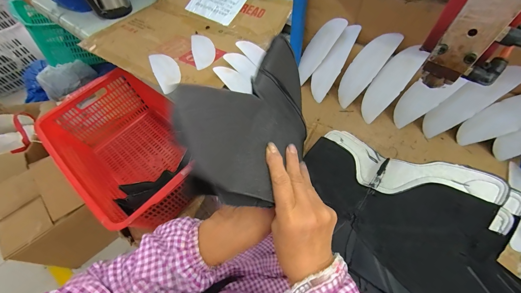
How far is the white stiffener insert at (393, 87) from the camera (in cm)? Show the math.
Endpoints: (419, 46), (361, 114)
Physical size ≈ 21.0 cm
Size in pixels = √((419 - 361)² + (114 - 46)²) = 89 px
Focal length ≈ 230 px
Depth = focal length × physical size / size in pixels = 230 × 21.0 / 89 = 54.3 cm
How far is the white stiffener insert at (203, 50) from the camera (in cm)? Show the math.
Endpoints: (199, 34), (199, 70)
Physical size ≈ 10.5 cm
Size in pixels = 70 - 34 = 36 px
Depth = focal length × physical size / size in pixels = 230 × 10.5 / 36 = 67.1 cm
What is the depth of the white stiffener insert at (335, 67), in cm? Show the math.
Endpoints: (359, 25), (313, 98)
Physical size ≈ 21.9 cm
Size in pixels = √((359 - 313)² + (98 - 25)²) = 86 px
Depth = focal length × physical size / size in pixels = 230 × 21.9 / 86 = 58.6 cm
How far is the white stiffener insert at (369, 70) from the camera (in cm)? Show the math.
Endpoints: (397, 33), (340, 106)
Physical size ≈ 22.6 cm
Size in pixels = √((397 - 340)² + (106 - 33)²) = 93 px
Depth = focal length × physical size / size in pixels = 230 × 22.6 / 93 = 55.9 cm
